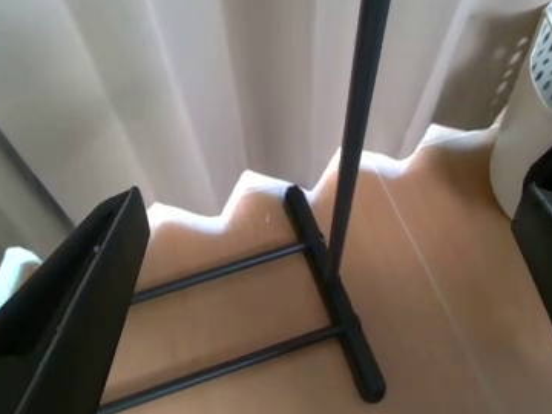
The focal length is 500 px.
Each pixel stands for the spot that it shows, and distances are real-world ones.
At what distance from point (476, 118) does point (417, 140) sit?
13.1cm

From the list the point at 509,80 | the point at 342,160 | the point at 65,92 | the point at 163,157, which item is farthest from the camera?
the point at 509,80

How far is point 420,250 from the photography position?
0.93m

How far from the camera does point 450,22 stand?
0.72m

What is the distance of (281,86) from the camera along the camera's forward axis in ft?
2.48

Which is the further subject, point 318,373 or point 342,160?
point 318,373

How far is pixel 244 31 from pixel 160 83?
0.14 metres

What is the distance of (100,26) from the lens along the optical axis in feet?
1.97

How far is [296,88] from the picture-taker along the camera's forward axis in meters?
0.75

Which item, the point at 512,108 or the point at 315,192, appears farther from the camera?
the point at 315,192

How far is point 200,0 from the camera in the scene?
0.63 m

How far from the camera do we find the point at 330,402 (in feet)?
2.59

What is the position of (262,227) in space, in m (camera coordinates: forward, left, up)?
(0.973, 0.025, -0.040)

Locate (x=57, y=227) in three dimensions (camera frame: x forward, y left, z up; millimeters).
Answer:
(807, 344, -33)

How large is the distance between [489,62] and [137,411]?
839 mm

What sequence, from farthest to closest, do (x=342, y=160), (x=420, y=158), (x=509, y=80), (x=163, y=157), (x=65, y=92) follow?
(x=420, y=158) > (x=509, y=80) > (x=163, y=157) > (x=65, y=92) > (x=342, y=160)

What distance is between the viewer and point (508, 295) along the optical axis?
880 mm

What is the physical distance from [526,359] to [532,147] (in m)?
0.35

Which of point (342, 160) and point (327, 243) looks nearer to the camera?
point (342, 160)

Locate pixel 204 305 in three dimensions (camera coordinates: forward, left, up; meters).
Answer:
(0.887, 0.125, -0.174)

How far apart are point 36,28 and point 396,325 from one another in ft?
2.23

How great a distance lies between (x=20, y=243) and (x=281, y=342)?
47.7 centimetres

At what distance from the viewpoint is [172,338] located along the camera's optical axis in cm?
85.7
